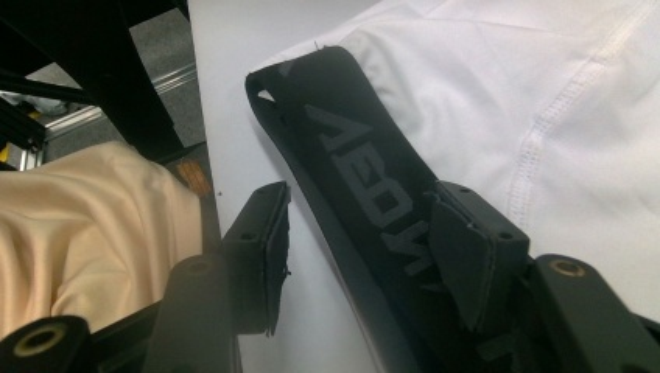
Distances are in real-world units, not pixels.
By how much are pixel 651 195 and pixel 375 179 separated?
9.8cm

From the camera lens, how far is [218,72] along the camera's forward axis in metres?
0.19

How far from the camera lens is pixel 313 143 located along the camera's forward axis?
0.12 meters

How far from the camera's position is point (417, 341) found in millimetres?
84

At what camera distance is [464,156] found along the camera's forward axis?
0.450ft

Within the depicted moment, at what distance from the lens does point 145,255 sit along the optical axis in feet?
0.72

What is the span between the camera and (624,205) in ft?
0.38

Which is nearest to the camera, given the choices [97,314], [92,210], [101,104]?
[97,314]

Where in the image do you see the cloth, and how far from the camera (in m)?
(544,100), 0.143 m

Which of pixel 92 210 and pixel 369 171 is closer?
pixel 369 171

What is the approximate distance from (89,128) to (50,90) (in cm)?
16.5

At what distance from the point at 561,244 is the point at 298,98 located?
0.11 m

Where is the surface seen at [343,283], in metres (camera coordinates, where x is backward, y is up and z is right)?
(-0.122, -0.035, 0.005)

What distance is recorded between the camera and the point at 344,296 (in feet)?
0.39

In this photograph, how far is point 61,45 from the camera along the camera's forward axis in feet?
1.03

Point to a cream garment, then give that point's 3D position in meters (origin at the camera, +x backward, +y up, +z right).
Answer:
(84, 233), at (-0.243, -0.034, -0.177)

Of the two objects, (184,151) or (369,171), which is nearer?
(369,171)

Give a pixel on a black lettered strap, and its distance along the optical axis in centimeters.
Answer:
(351, 156), 11.5 centimeters

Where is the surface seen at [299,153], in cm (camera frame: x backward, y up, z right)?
(-12.4, 1.2, -1.1)

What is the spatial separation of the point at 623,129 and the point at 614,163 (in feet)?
0.06
